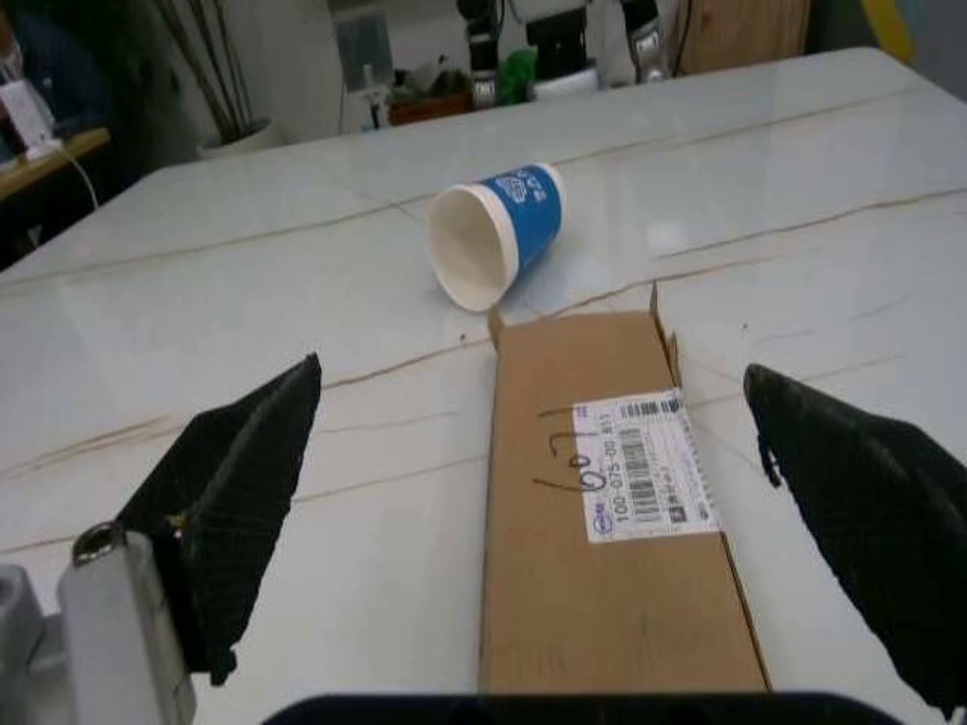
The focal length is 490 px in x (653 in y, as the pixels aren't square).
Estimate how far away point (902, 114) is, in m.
0.506
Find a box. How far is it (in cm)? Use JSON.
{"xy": [612, 512], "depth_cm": 21.3}
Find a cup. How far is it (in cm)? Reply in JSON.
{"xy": [493, 234], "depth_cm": 39.9}
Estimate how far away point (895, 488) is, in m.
0.075
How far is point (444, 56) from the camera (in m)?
2.145
